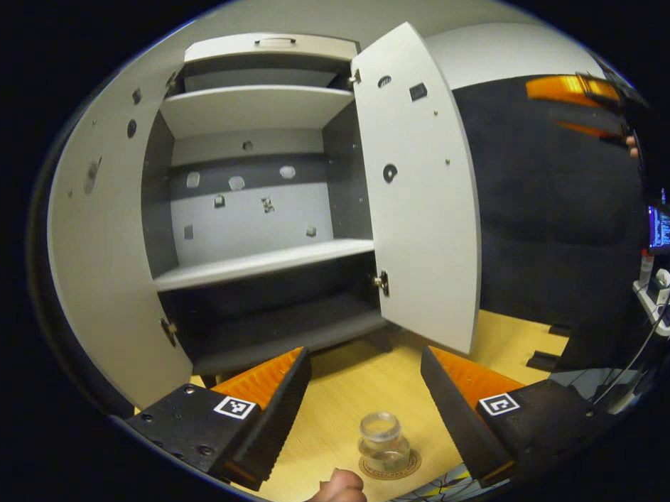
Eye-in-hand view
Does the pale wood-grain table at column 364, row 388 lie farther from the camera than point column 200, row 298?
No.

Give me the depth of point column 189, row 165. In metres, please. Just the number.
0.550

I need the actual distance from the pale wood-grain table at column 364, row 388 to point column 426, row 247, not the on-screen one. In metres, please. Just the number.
0.366

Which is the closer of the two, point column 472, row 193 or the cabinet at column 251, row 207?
point column 472, row 193

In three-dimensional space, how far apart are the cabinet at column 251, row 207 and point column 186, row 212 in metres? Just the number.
0.210

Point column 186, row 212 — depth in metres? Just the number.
0.568

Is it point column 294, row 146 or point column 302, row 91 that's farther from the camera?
point column 294, row 146

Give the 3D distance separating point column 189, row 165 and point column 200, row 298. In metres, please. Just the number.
0.454

